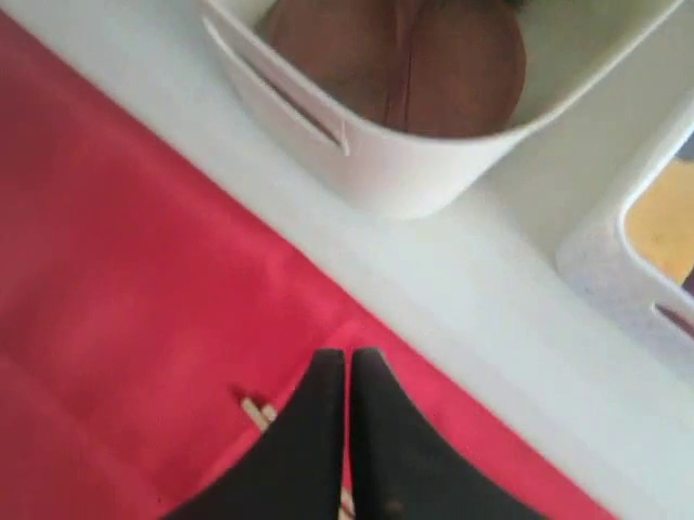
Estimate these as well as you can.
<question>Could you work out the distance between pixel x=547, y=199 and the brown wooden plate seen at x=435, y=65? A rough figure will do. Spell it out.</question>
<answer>Ninety-nine millimetres.</answer>
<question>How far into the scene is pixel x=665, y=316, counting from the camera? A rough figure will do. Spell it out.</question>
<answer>Two hundred forty-one millimetres.</answer>
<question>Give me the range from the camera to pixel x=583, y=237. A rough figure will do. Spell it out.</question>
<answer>Two hundred forty-eight millimetres.</answer>
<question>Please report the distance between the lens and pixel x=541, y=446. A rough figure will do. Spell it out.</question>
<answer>Two hundred seventy-seven millimetres.</answer>
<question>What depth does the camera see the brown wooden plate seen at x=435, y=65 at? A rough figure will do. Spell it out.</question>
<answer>Three hundred millimetres.</answer>
